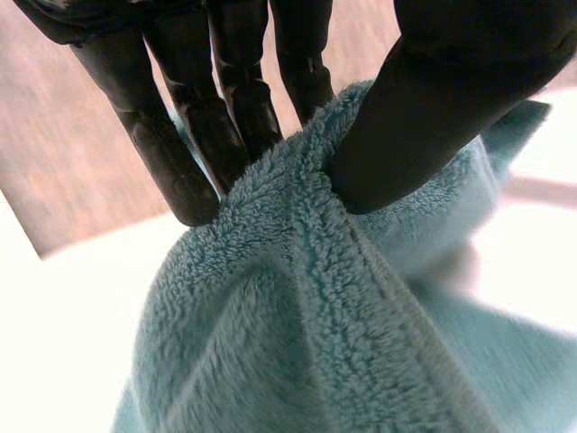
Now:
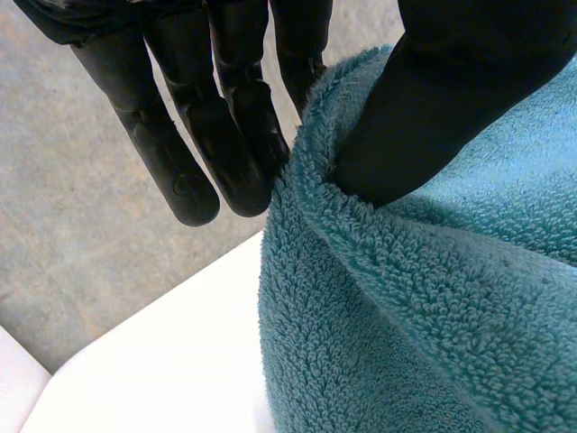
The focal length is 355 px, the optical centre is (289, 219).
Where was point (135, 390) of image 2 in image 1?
[97, 278]
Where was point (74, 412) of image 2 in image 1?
[49, 284]
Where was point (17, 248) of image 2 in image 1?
[39, 151]
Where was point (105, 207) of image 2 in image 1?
[117, 137]
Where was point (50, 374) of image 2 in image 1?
[41, 259]
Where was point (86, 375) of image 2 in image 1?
[66, 264]
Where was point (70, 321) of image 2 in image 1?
[66, 222]
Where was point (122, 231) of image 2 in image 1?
[125, 160]
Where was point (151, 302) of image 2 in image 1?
[135, 226]
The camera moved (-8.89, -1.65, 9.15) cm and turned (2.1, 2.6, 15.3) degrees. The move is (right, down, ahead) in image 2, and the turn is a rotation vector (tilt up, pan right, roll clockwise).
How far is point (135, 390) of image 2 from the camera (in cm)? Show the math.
In image 1: (97, 278)
Lens distortion: small
With the camera's turn undone = (97, 278) rotated by (-2.1, -2.6, -15.3) degrees = (99, 346)
Parallax in y = 346 - 390 = -44 px
Pixels from centre = 346 - 219 = 127 px
Depth = (focal length × move down - pixels from centre × move ahead) / parallax = (355 × (-1.65) - 127 × 9.15) / (-44) = (-585.75 - 1162.05) / (-44) = -1747.8 / (-44) = 39.7 cm
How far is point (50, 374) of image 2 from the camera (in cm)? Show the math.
In image 1: (41, 259)
Lens distortion: small
With the camera's turn undone = (41, 259) rotated by (-2.1, -2.6, -15.3) degrees = (36, 343)
Parallax in y = 343 - 374 = -31 px
Pixels from centre = 343 - 219 = 124 px
Depth = (focal length × move down - pixels from centre × move ahead) / parallax = (355 × (-1.65) - 124 × 9.15) / (-31) = (-585.75 - 1134.6) / (-31) = -1720.35 / (-31) = 55.5 cm
